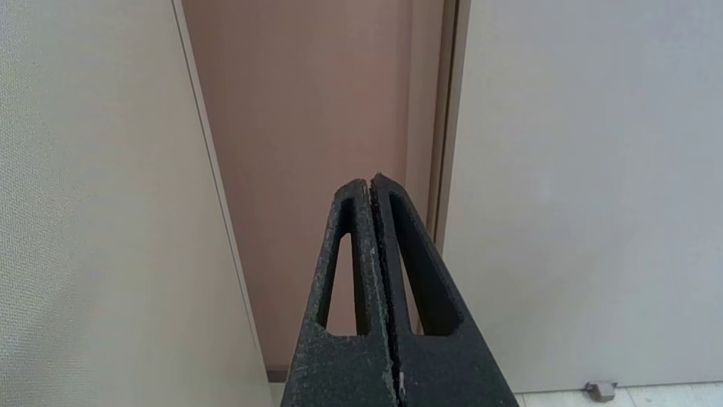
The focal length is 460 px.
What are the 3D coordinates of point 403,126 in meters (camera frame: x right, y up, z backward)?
(0.056, 0.104, -0.629)

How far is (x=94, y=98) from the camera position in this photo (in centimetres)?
28.8

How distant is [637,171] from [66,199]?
62.1 cm

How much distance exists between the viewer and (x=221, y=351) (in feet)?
1.73

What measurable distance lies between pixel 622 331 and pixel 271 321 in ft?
1.96

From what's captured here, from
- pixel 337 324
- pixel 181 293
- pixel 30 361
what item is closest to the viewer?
pixel 30 361

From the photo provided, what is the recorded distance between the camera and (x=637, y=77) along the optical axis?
0.53 meters

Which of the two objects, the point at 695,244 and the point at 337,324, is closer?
the point at 695,244

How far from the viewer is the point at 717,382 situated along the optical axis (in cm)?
86.7

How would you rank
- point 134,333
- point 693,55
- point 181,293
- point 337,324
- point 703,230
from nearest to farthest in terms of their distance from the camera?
point 134,333 → point 181,293 → point 693,55 → point 703,230 → point 337,324

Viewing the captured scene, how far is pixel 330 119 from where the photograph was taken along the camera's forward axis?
619 mm

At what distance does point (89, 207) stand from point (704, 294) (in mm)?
840

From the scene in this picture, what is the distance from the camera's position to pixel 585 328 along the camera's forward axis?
763 millimetres

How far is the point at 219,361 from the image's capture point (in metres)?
0.52

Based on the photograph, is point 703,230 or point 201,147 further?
point 703,230

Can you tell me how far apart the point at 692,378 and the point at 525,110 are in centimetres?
65.9

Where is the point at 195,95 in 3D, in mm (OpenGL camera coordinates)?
(-182, 118, -493)

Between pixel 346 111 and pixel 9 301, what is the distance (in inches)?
18.41

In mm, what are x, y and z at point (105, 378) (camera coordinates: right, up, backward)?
(-166, -114, -282)

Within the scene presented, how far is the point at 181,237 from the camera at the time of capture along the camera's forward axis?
1.407 ft

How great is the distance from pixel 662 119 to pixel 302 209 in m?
0.47

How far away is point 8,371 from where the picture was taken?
200mm

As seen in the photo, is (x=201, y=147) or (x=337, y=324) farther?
(x=337, y=324)
